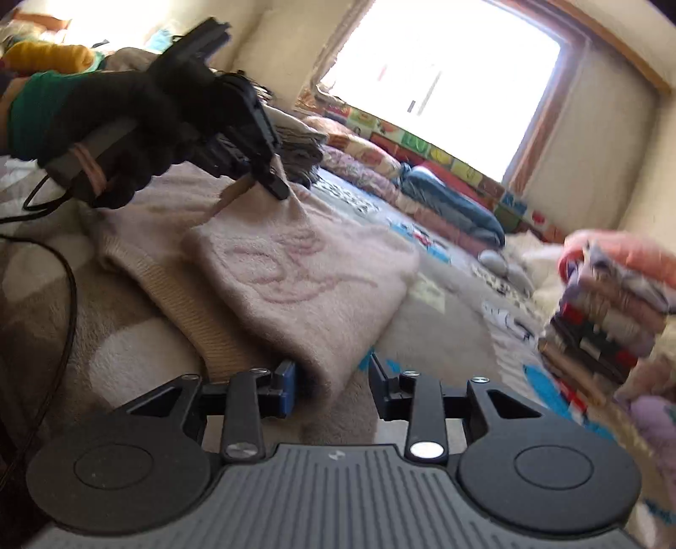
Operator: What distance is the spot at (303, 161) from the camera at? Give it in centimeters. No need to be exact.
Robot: It's 63 cm away.
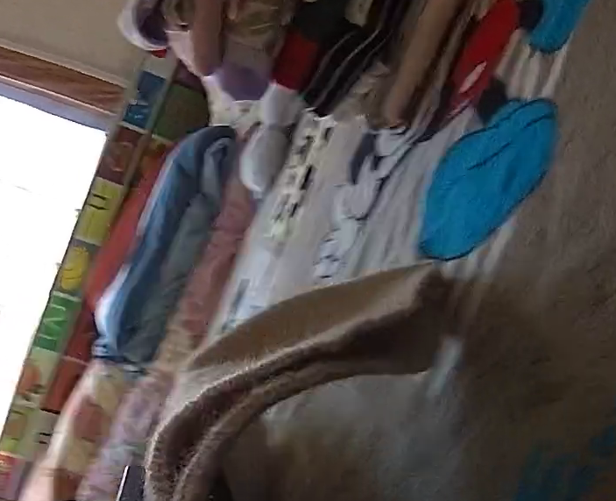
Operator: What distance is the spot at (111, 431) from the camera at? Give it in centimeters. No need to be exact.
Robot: It's 142 cm away.
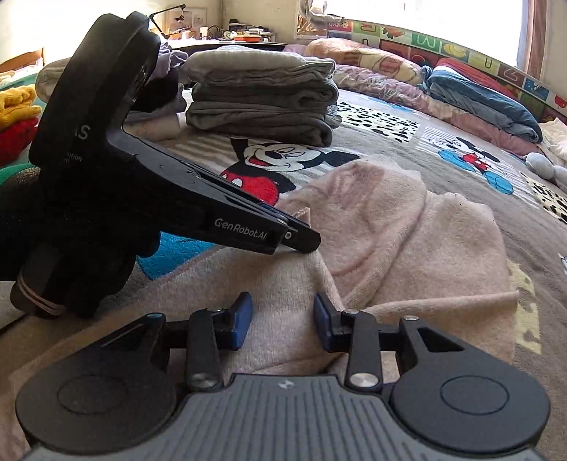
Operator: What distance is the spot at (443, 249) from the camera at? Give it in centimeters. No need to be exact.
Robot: It's 20 cm away.
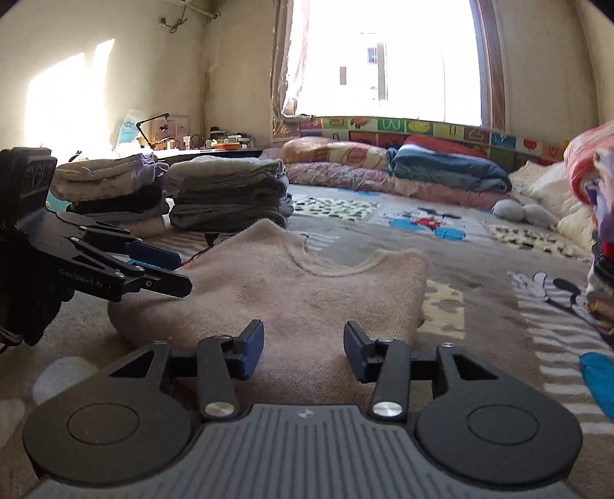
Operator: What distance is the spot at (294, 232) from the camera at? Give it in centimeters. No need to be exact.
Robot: It's 55 cm away.
